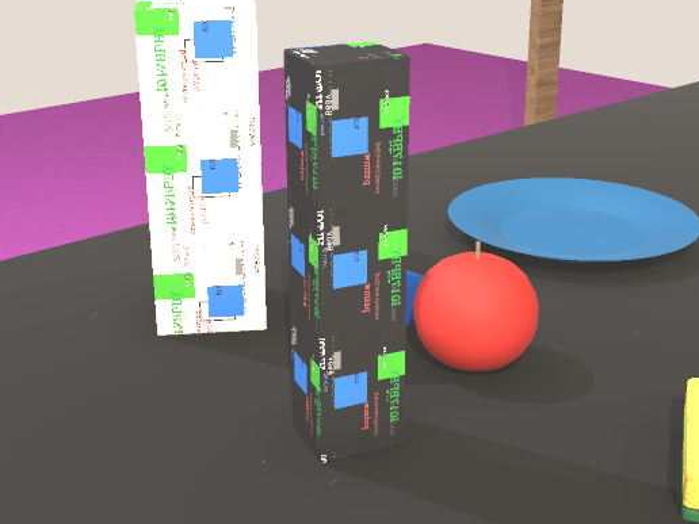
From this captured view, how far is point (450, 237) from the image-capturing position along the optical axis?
83.1 centimetres

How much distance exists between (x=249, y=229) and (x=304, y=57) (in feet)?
0.66

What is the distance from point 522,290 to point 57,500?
27.7cm

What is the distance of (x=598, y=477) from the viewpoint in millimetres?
519

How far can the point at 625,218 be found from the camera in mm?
858

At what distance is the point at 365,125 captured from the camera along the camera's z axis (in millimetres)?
471

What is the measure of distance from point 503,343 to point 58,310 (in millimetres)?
309

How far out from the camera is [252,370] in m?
0.62

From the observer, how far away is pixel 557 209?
88.2cm

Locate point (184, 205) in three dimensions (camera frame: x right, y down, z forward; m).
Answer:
(-0.102, -0.035, 0.634)

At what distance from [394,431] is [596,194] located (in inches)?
16.84

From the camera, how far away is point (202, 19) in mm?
593

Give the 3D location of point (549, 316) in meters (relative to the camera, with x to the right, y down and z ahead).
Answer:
(0.134, 0.036, 0.693)

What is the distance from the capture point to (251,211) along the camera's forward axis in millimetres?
641
